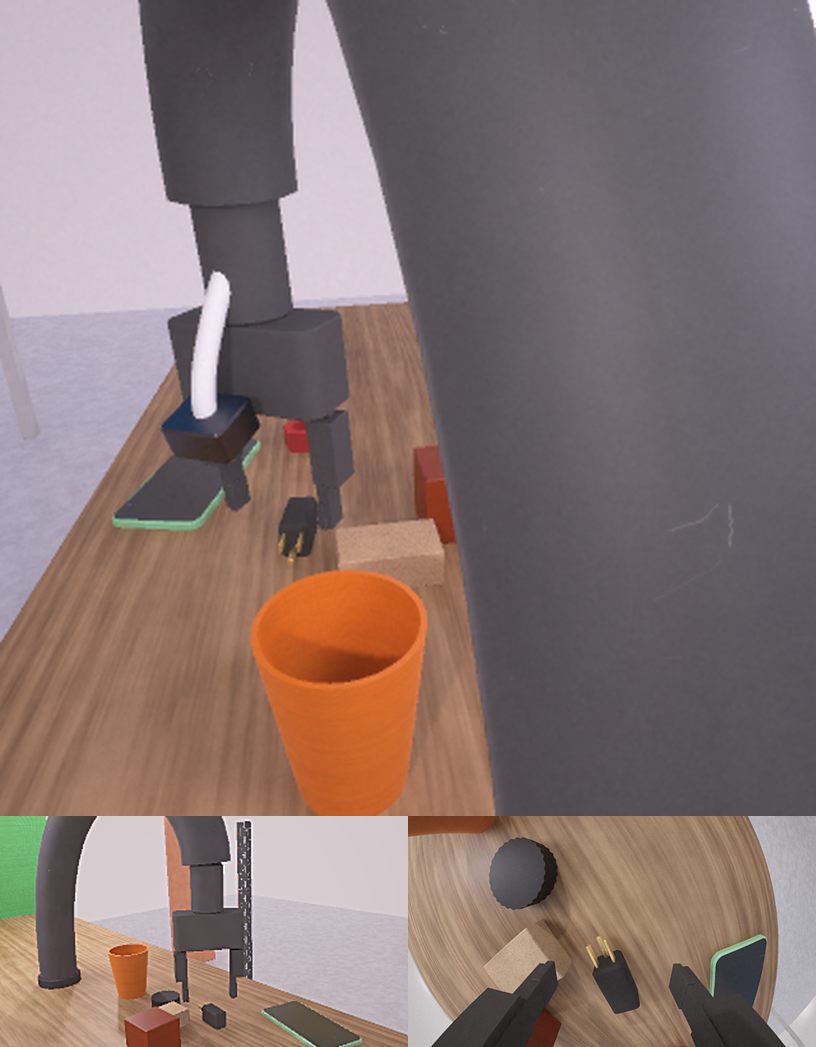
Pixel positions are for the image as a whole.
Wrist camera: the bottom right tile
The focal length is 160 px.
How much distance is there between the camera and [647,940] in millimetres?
124

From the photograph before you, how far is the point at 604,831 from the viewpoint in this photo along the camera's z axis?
0.101 m

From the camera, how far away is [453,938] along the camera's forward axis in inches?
5.33

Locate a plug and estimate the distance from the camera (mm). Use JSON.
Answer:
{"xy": [614, 977], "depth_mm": 103}

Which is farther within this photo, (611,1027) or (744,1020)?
(611,1027)

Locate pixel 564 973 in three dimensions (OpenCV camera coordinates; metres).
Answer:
(-0.035, 0.031, 0.112)

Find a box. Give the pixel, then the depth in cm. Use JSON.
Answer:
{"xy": [526, 957], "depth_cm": 10.3}

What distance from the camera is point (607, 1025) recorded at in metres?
0.156

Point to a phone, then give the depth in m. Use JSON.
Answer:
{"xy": [738, 969], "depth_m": 0.121}

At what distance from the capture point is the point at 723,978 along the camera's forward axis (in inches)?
4.89

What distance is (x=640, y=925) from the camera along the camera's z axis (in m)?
0.121

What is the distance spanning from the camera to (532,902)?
0.096 meters

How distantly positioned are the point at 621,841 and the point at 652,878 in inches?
1.40

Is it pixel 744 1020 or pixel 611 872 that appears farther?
pixel 611 872

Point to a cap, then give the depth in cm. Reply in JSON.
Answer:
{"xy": [522, 873], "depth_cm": 9.1}

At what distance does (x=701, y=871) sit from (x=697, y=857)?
0.038 feet

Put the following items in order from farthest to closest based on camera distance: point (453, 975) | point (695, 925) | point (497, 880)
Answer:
point (453, 975)
point (695, 925)
point (497, 880)

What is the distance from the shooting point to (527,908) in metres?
0.120

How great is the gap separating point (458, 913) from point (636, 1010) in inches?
9.10

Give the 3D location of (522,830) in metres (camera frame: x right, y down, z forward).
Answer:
(-0.076, -0.085, 0.100)

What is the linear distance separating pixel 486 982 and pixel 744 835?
328mm
